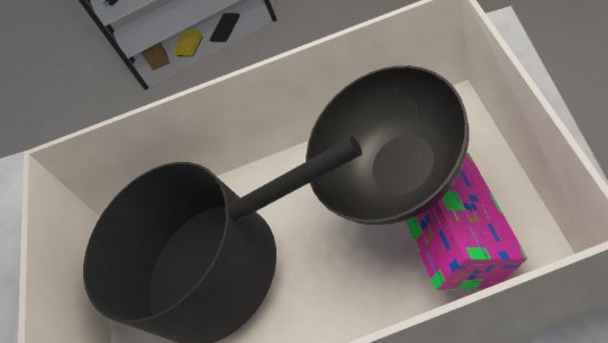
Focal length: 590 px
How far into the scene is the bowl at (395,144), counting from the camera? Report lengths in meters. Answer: Around 0.709 metres
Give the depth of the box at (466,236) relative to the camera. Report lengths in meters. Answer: Around 0.626 metres
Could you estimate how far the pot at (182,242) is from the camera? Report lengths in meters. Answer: Around 0.829 metres
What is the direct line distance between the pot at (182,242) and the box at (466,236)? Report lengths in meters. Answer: Around 0.399 metres
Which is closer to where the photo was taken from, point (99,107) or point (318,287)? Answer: Point (318,287)
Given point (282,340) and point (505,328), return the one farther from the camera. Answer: Point (282,340)
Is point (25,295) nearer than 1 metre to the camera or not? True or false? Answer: True
